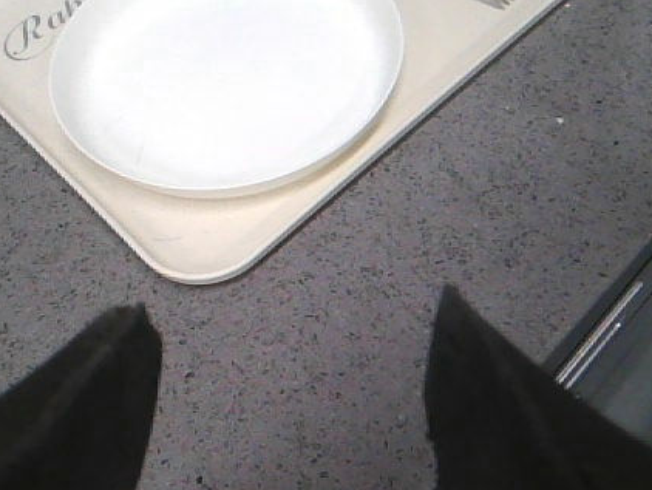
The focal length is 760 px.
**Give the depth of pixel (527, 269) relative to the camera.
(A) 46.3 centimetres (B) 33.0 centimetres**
B

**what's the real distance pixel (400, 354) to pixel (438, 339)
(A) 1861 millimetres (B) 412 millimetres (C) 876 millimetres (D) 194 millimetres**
D

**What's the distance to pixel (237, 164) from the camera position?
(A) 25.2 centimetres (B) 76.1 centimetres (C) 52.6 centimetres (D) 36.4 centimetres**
D

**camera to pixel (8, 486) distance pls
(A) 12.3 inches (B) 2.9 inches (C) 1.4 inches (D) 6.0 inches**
B

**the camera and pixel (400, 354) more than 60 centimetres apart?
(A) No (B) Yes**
A

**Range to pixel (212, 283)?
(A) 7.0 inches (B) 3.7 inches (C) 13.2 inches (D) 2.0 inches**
C

